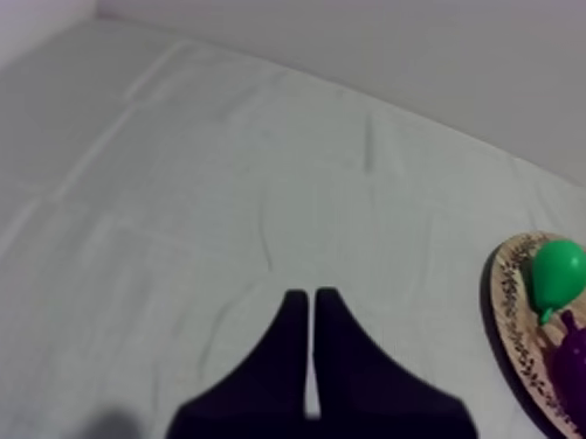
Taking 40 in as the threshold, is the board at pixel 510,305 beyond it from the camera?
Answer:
no
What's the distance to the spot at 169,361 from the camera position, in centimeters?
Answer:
approximately 29.4 cm
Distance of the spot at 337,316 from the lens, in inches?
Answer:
approximately 4.3 in
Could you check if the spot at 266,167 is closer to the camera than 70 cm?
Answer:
yes
